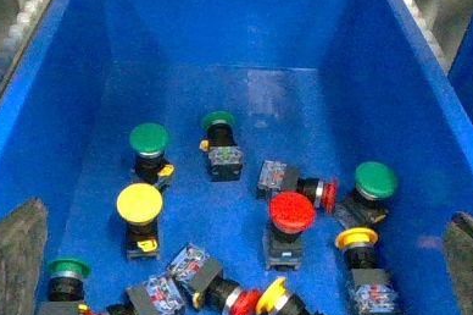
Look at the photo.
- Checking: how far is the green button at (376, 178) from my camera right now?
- 44.4 cm
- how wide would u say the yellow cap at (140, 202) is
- 4.0 cm
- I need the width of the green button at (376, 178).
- 3.9 cm
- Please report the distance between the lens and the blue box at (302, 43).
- 66.5 cm
